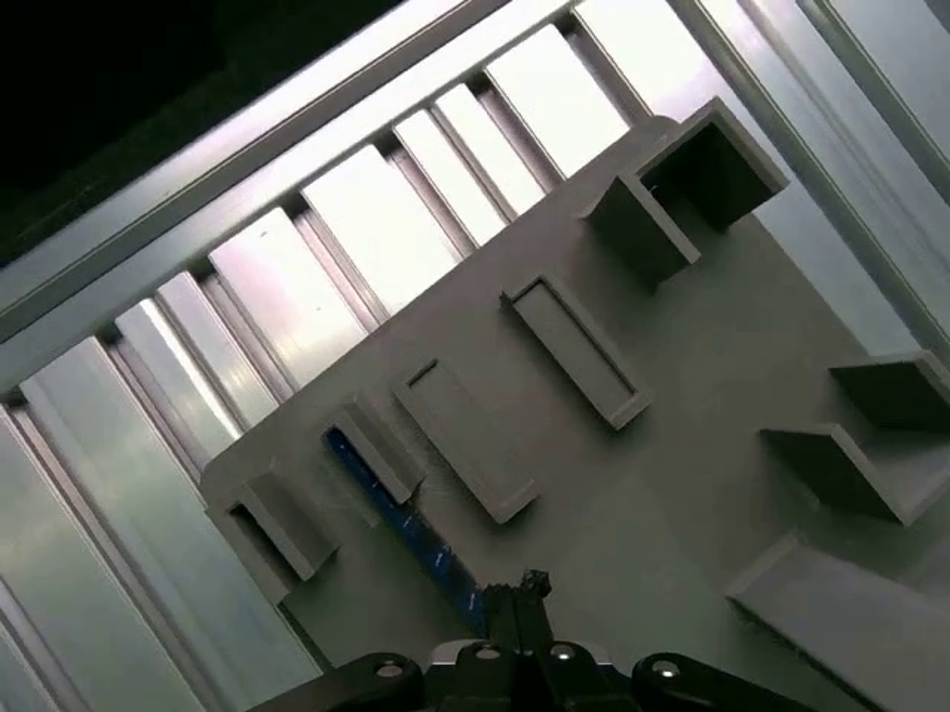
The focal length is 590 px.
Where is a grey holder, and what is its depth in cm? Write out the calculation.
Location: (549, 310)
Endpoints: (528, 285), (636, 415)
Apparent size = sqrt((636 - 528)**2 + (415 - 285)**2) = 169 px
True size ~ 5.4 cm
Distance from the camera = focal length * true size / apparent size = 590 * 5.4 / 169 = 18.9 cm
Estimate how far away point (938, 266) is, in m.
0.21
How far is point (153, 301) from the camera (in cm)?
20.5
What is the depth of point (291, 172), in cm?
20.7
